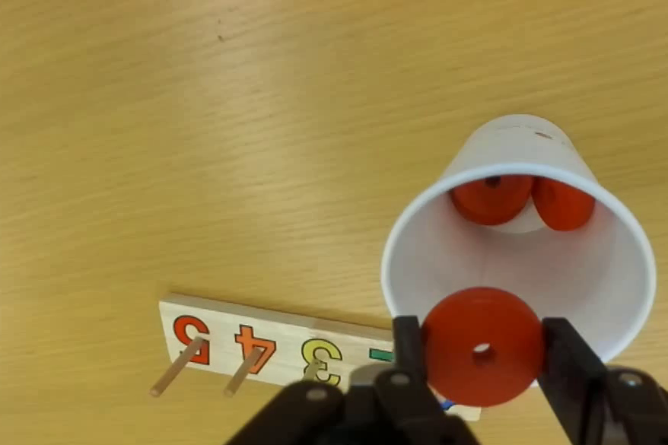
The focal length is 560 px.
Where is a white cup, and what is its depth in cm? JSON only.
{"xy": [580, 272], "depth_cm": 23.7}
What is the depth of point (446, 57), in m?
0.26
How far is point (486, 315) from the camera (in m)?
0.16
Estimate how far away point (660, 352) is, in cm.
31.5
